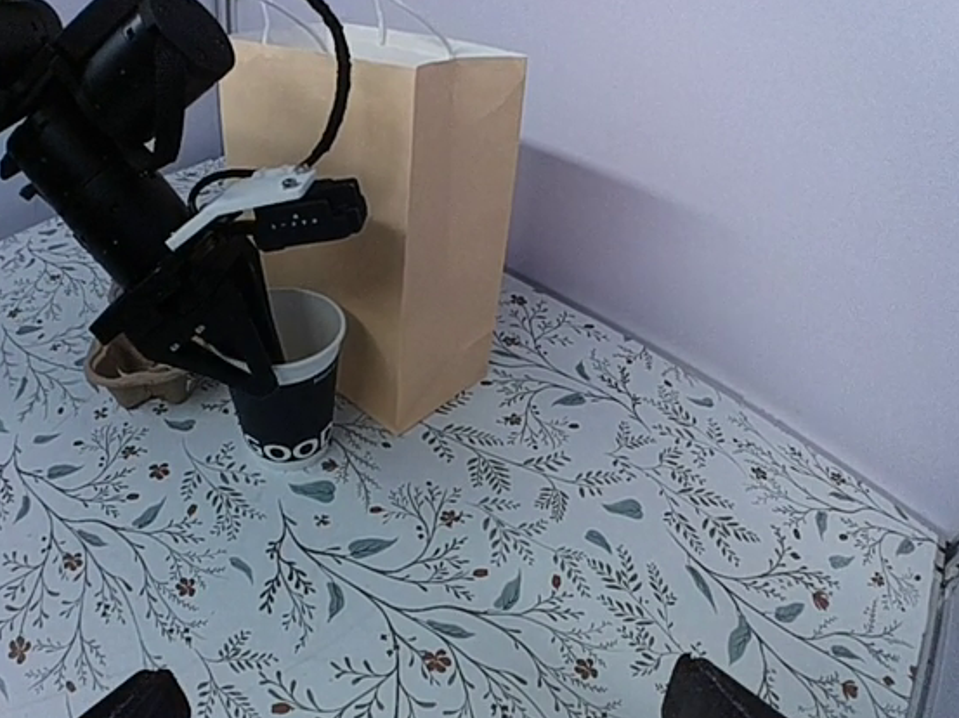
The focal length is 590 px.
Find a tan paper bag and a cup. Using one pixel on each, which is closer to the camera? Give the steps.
Tan paper bag: at (429, 139), depth ≈ 30.9 cm
Cup: at (290, 424), depth ≈ 38.3 cm
Depths: 30.9 < 38.3
Answer: tan paper bag
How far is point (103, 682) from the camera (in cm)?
29.0
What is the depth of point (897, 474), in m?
0.437
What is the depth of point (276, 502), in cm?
40.1
